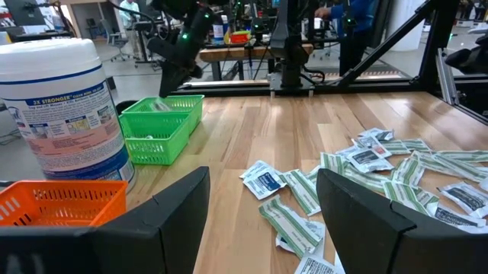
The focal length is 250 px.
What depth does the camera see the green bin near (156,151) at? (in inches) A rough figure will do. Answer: Looks like 17 inches.
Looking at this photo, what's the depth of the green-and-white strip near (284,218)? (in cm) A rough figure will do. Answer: Somewhere near 30 centimeters.
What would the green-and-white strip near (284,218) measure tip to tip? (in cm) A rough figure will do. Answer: Roughly 9 centimeters at its longest.
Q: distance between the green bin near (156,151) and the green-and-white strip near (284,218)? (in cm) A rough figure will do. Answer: Just about 24 centimeters.
